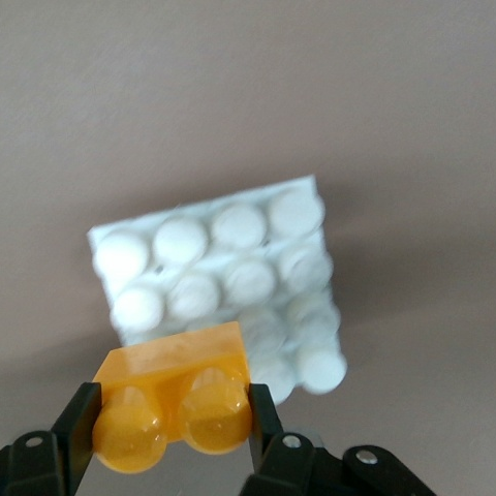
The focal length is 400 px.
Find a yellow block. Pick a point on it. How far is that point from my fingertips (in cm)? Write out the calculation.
Where the fingertips would meet: at (174, 403), depth ≈ 16.4 cm
Yellow block: at (174, 388), depth ≈ 15.7 cm
Forward = object depth - fingertip depth = 15.7 - 16.4 = -0.7 cm
Right of the fingertips ≈ 0.0 cm
Down from the fingertips ≈ -0.9 cm
Total distance = sqrt(forward^2 + right^2 + down^2) = sqrt((-0.7)^2 + 0.0^2 + (-0.9)^2) = 1.1 cm
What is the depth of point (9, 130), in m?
0.21
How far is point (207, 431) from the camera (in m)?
0.14
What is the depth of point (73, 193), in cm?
21.9
